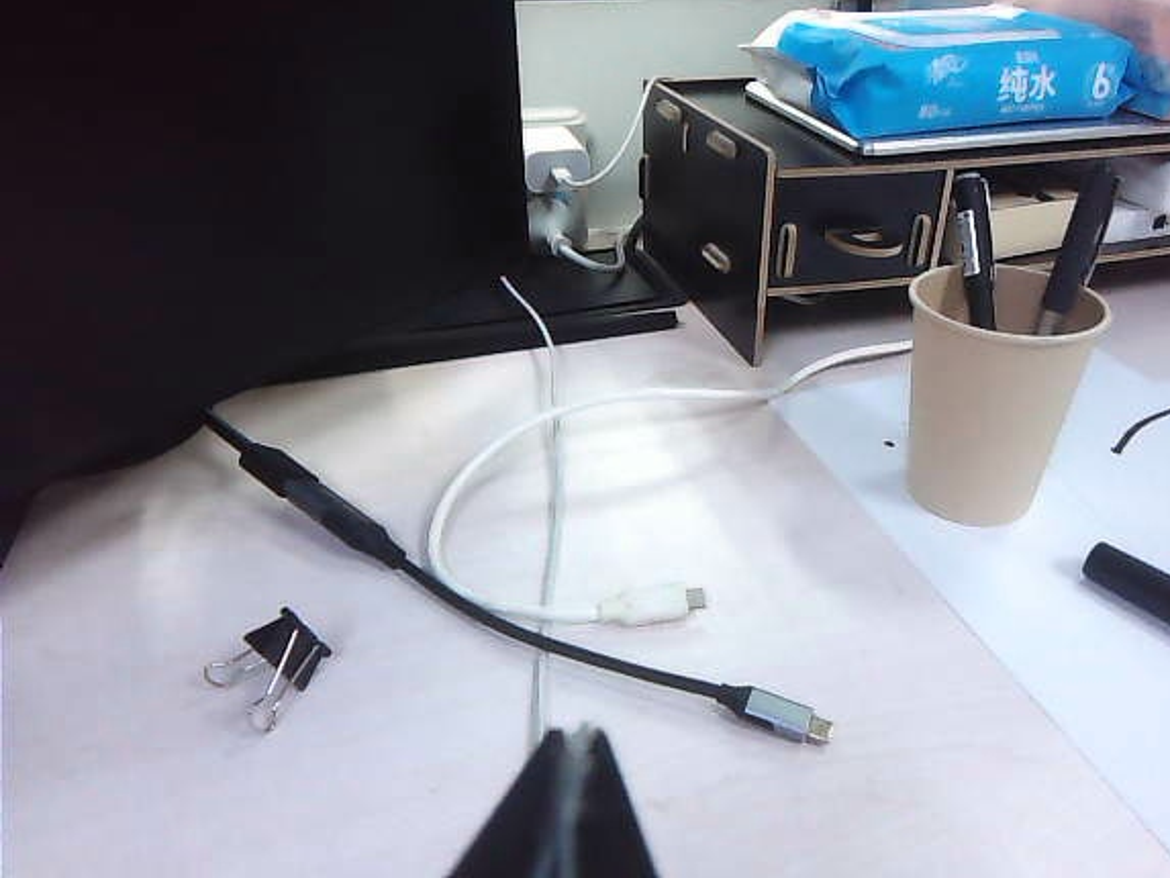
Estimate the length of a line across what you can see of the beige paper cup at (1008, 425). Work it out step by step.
True size ≈ 11.0 cm
Opposite edges: (1007, 522), (1010, 266)
Size in pixels = √((1010 - 1007)² + (522 - 266)²) = 256 px
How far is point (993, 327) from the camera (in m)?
0.39
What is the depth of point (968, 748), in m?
0.29
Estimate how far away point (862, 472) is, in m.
0.43
